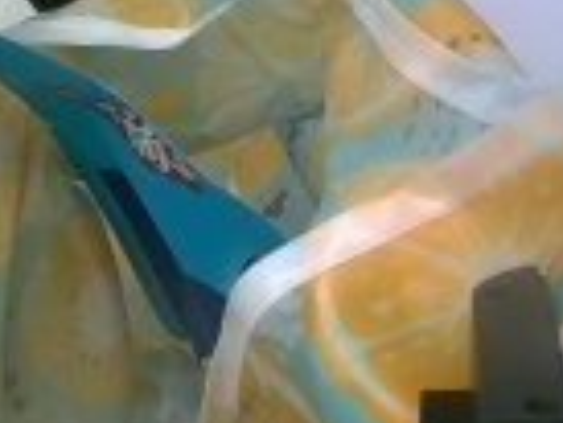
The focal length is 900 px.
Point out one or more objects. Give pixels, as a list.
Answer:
- bag [67,412]

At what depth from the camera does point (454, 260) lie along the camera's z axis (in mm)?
134

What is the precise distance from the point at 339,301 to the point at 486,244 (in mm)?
25

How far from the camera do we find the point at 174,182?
0.568ft

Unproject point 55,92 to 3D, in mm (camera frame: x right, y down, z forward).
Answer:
(-39, -21, 173)

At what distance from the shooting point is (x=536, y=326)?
9.6cm

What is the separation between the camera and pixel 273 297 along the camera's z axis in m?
0.15

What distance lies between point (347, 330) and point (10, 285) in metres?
0.09

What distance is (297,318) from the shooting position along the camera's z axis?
0.468 ft

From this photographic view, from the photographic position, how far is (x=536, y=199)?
0.13 meters

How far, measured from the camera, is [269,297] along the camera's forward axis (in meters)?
0.15

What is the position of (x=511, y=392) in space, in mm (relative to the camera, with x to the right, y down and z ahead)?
(22, 17, 82)

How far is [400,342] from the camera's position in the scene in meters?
0.13
